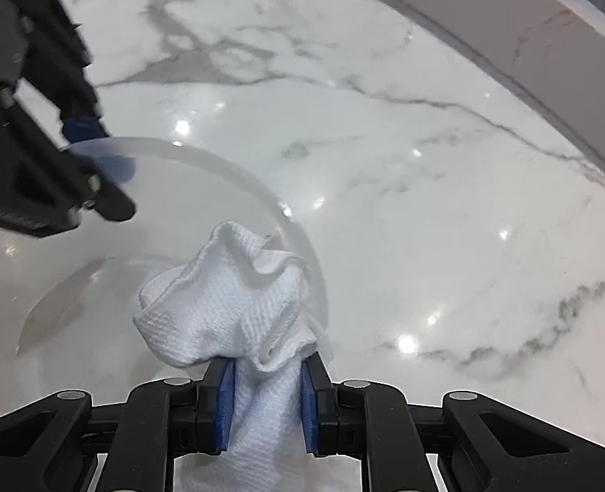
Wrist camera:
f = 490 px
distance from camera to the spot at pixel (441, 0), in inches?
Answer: ~56.1in
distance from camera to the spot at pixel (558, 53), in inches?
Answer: ~49.0in
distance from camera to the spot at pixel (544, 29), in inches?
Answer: ~48.8in
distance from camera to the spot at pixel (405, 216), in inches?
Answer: ~14.3in
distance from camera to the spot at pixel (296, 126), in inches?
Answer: ~15.4in
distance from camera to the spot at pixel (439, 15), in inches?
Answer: ~57.4in
